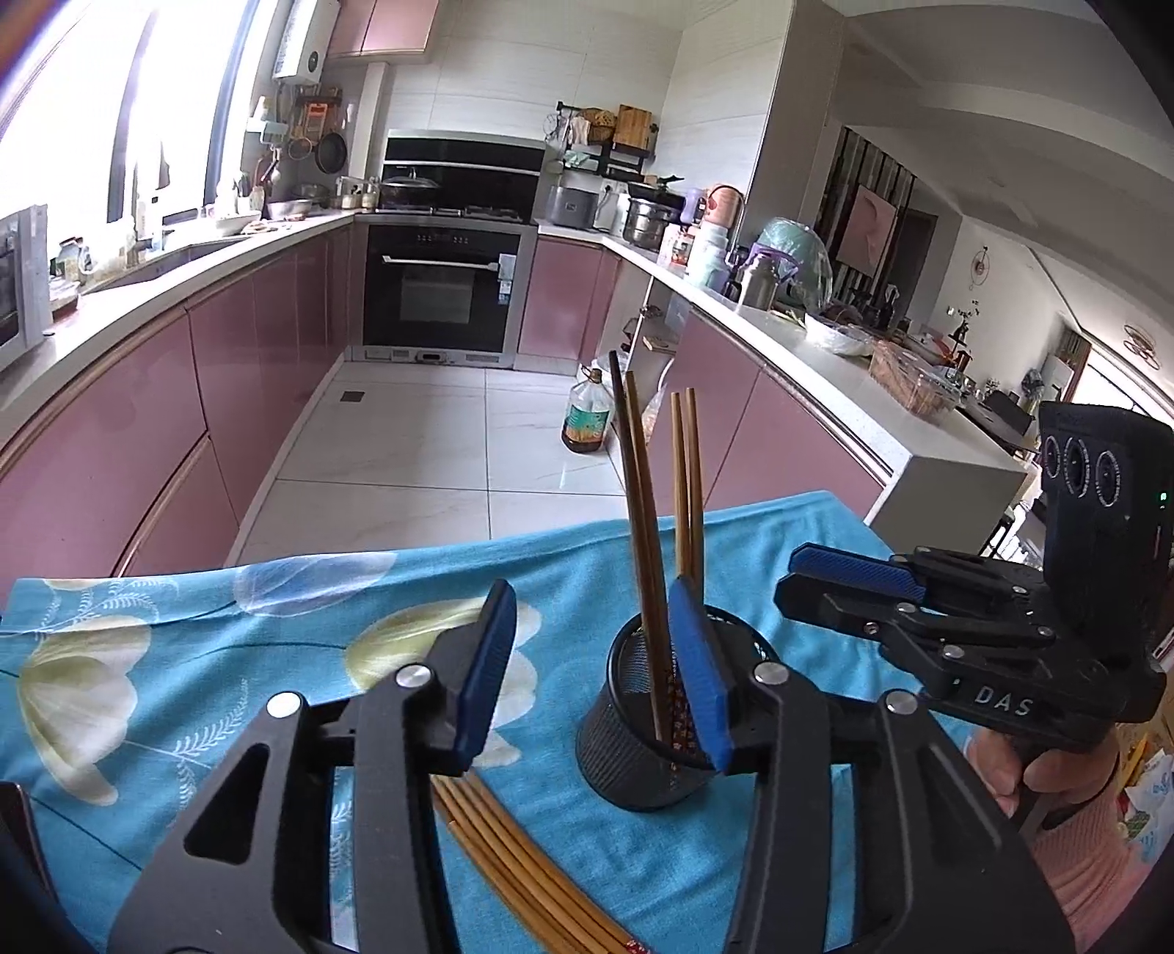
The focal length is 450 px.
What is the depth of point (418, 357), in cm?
220.9
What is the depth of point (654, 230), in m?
1.78
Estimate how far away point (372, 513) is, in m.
1.32
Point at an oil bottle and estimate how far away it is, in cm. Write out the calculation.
Location: (587, 418)
Edge pixels: (580, 453), (598, 365)
Size in pixels = sqrt((598 - 580)**2 + (453 - 365)**2) = 90 px
Real size ~ 36.4 cm
Depth = focal length * real size / size in pixels = 450 * 36.4 / 90 = 182.0 cm
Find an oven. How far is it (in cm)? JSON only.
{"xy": [439, 294], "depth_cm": 204.4}
